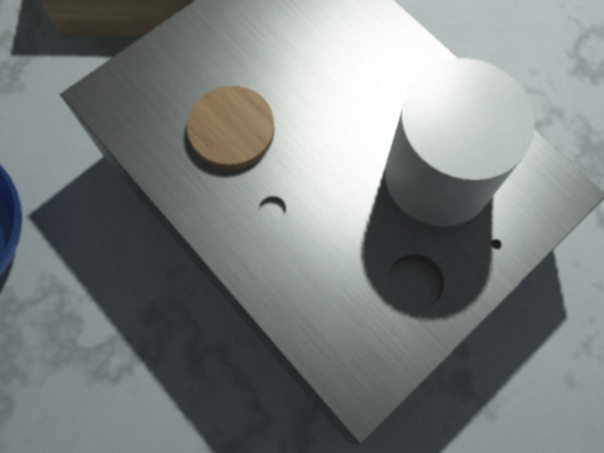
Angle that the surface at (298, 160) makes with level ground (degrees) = 0
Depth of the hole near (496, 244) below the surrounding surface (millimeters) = 6
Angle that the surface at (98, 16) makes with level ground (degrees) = 90
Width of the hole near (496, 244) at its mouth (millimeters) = 5
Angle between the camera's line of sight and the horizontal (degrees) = 73
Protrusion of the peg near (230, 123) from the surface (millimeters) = 7
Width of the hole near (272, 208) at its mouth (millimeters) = 12
